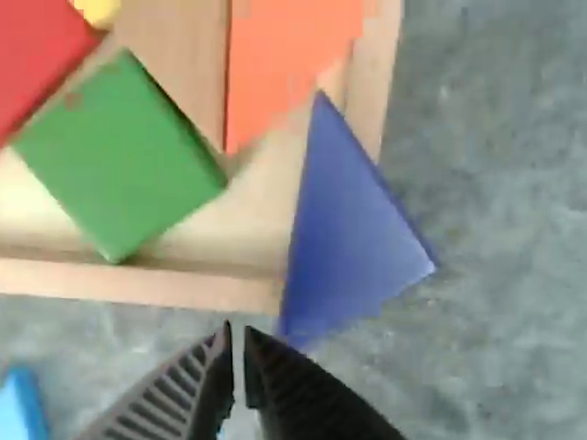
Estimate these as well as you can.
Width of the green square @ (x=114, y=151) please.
33mm.
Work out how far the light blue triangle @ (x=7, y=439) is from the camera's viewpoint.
149mm.
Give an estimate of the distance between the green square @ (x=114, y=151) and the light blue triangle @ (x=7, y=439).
91mm.
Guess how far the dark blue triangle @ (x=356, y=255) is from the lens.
113mm.
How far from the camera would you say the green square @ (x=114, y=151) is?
113mm.
